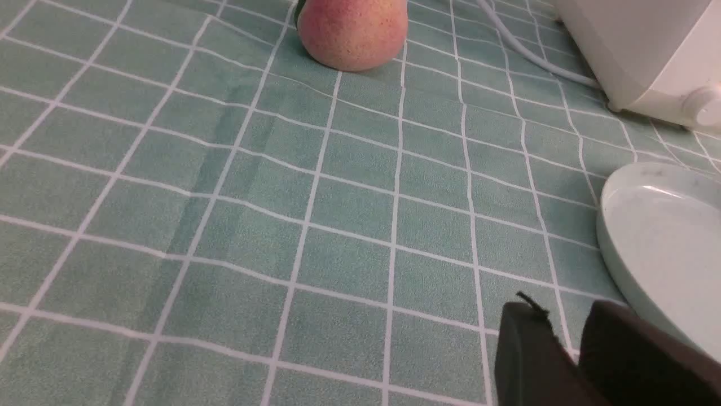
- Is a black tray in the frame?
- Nope.
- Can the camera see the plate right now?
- Yep.
